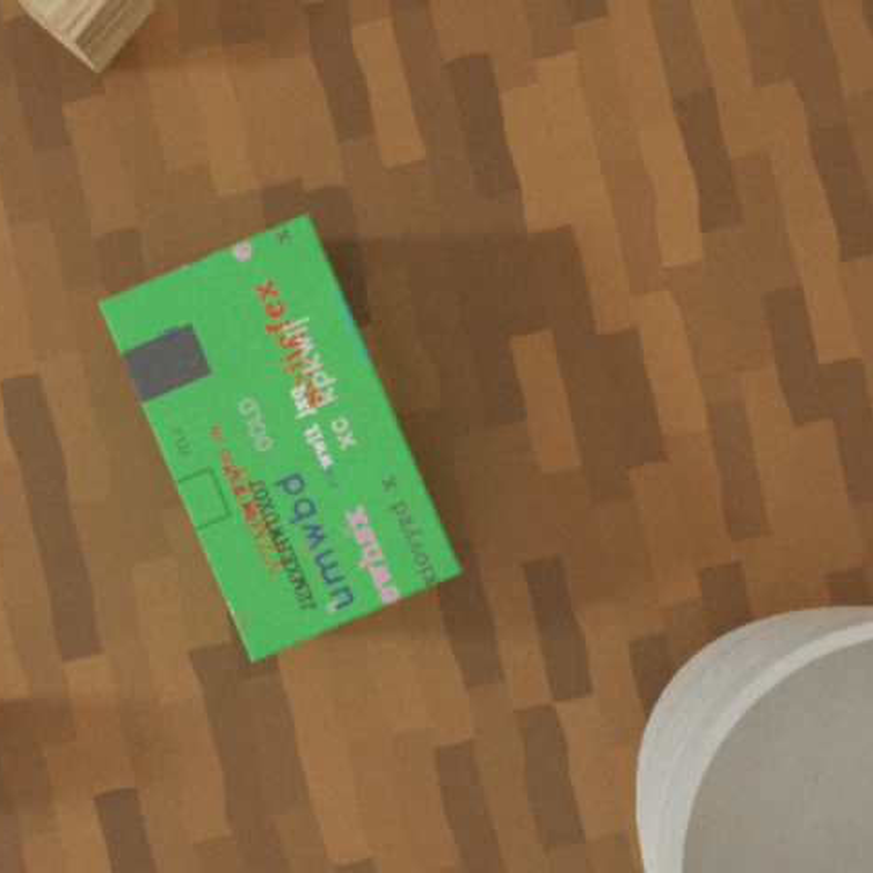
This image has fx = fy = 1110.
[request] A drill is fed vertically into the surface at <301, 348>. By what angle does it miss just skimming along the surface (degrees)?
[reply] about 90°
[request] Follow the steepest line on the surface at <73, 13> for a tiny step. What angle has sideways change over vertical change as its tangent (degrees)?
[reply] about 90°
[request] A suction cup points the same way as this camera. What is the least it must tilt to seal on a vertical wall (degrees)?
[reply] about 87°
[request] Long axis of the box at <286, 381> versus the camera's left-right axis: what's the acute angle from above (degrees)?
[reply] about 67°
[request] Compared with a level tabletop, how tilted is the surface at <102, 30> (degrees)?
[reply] about 90°
